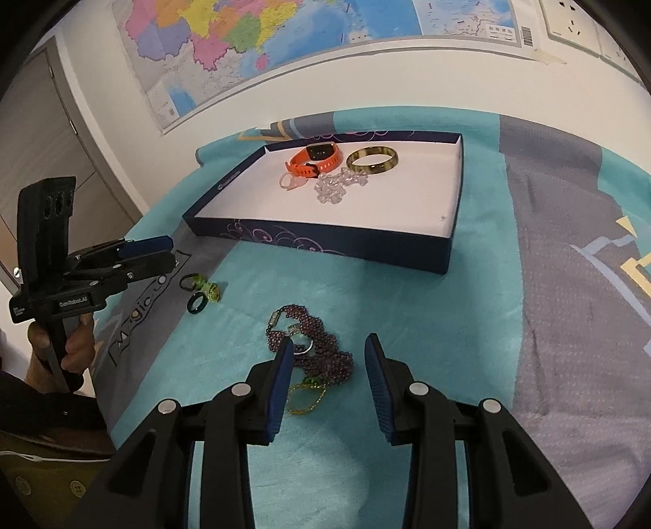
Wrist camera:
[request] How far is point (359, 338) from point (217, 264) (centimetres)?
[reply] 17 cm
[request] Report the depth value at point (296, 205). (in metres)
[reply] 0.25 m
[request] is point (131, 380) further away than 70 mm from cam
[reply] Yes
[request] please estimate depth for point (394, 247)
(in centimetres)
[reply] 15 cm
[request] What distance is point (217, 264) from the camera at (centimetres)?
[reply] 23 cm
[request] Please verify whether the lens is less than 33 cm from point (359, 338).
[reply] Yes
